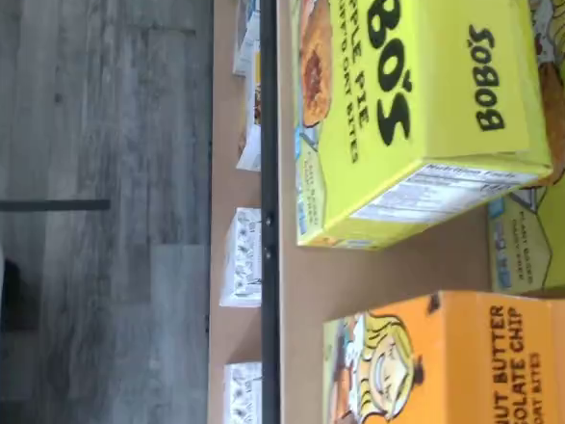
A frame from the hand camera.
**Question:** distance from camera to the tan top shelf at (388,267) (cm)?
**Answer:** Approximately 33 cm.

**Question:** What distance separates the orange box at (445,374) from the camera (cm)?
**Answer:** Approximately 17 cm.

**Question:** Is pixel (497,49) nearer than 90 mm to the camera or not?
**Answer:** Nope.

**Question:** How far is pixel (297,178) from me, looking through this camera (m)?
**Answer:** Approximately 0.32 m.

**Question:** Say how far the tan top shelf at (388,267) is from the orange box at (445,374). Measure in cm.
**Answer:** Approximately 16 cm.

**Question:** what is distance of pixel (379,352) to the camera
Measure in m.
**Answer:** Approximately 0.22 m.

